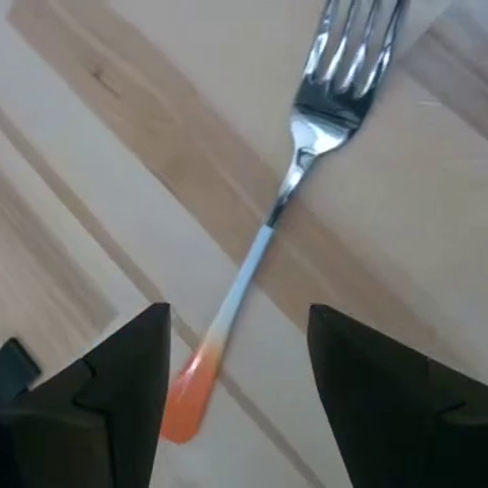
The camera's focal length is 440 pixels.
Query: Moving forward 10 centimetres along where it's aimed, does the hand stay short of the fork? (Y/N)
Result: N
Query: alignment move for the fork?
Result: Approximately 3.4 centimetres to the right and 5.0 centimetres up.
